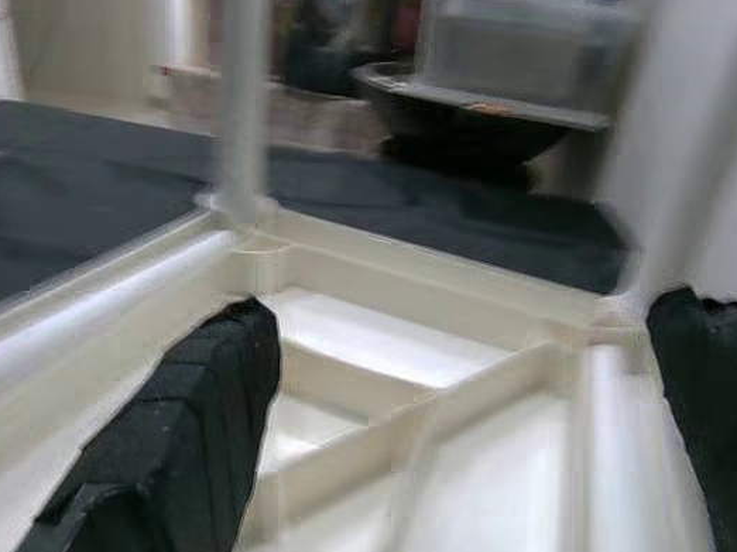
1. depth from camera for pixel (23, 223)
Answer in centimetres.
Approx. 49.7 cm.
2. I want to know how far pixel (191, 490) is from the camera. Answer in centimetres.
Approx. 6.9 cm.
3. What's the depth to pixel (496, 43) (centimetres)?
Approx. 78.5 cm.
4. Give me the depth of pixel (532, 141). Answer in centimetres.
Approx. 80.7 cm.
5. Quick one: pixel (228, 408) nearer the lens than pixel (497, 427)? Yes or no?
Yes.
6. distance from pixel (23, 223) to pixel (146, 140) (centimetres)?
Approx. 33.8 cm.
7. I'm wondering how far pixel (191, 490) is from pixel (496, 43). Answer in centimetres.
Approx. 82.2 cm.
